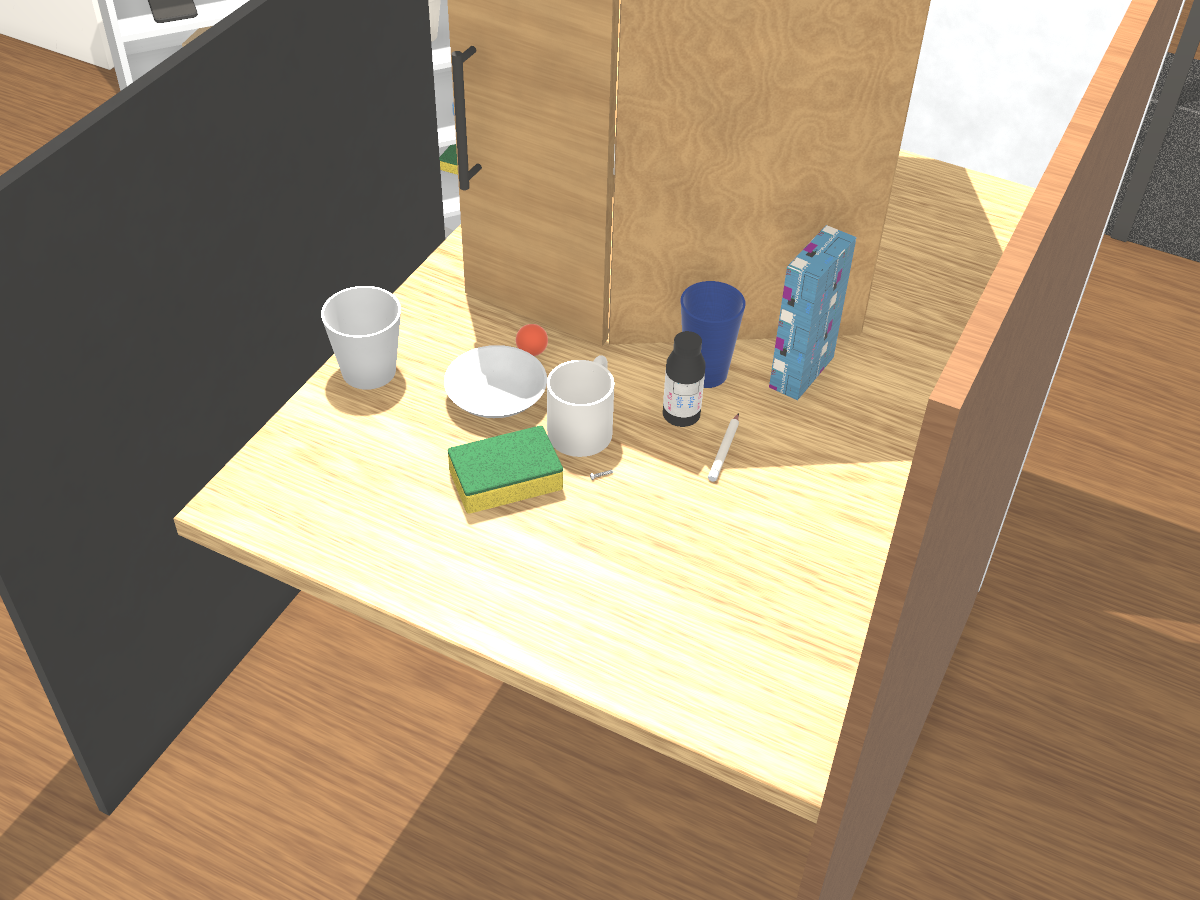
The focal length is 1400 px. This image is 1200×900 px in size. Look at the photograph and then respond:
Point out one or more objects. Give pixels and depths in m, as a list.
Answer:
- mug (580, 420): 1.493 m
- ball (532, 339): 1.617 m

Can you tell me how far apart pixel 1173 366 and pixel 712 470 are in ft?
5.993

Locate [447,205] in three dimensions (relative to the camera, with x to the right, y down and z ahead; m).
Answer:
(-0.324, -0.520, 2.988)

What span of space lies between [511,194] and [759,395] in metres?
0.361

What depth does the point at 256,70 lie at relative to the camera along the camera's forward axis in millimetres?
1868

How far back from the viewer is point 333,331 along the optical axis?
1.531 metres

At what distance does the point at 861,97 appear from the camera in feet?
4.741

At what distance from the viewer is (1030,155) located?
1928 millimetres

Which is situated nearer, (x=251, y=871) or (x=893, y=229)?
(x=893, y=229)

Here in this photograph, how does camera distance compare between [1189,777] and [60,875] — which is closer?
[60,875]

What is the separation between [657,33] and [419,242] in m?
1.136

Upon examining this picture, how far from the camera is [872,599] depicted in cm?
140.5

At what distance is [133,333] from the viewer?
182.7cm

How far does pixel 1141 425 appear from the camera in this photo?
2.838m

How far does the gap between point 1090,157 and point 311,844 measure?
1.566 metres

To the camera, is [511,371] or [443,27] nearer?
[511,371]

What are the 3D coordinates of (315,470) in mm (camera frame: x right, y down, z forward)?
(-306, 22, 1511)

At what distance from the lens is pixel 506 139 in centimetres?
152.1
